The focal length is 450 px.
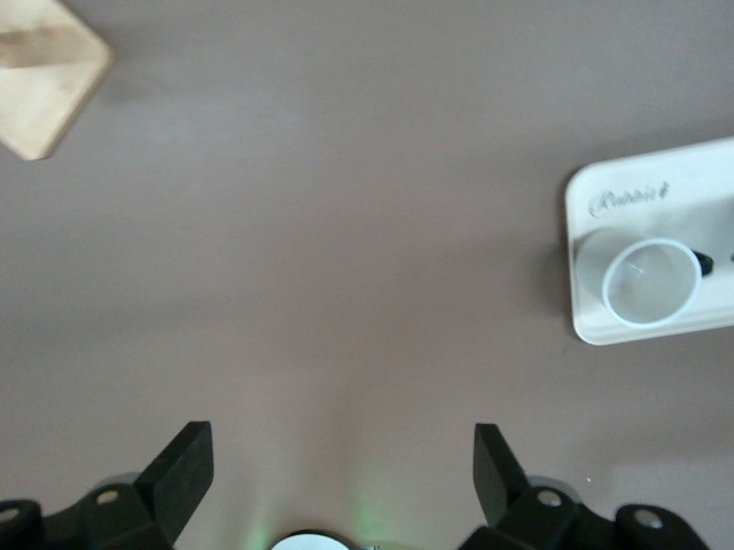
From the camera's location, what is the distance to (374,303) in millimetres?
554

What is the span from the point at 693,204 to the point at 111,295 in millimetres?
708

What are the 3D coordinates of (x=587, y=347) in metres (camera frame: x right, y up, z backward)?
(0.277, -0.087, -0.564)

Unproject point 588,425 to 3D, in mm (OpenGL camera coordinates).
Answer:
(296, -198, -599)

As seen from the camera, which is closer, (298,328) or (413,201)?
(413,201)

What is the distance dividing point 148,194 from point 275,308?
7.94 inches

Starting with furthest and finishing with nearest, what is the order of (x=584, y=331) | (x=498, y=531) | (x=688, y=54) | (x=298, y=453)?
(x=298, y=453) → (x=584, y=331) → (x=688, y=54) → (x=498, y=531)

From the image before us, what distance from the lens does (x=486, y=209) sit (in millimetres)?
513

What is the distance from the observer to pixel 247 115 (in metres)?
0.49

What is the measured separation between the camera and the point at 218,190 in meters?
0.52

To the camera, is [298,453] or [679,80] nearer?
[679,80]

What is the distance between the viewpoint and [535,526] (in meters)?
0.10

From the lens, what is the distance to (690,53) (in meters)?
0.46

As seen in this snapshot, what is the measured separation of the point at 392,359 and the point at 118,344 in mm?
362

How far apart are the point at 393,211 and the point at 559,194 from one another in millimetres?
190

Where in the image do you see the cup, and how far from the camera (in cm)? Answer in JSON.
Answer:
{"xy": [649, 280], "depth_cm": 51.3}

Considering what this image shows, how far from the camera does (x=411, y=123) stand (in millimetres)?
487

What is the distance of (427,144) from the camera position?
493 millimetres
